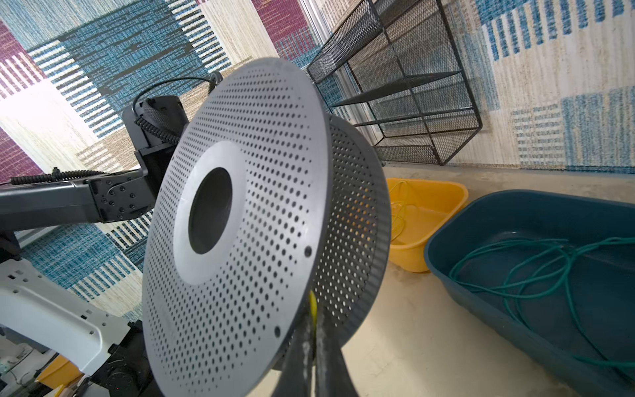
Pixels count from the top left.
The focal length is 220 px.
What's the range from the camera to pixel (491, 138)? (Unit: centimeters)
Roughly 47.0 centimetres
Of pixel (437, 201) and pixel (99, 26), which is a longer way from the camera?
Pixel (99, 26)
Quick one: pixel (204, 18) or pixel (112, 316), which is farther out from the camera?
Pixel (204, 18)
Pixel (227, 342) or pixel (195, 98), which one's closer?
Pixel (227, 342)
Pixel (195, 98) and pixel (99, 26): distance? (Unit: centimeters)
Roughly 24.6 centimetres
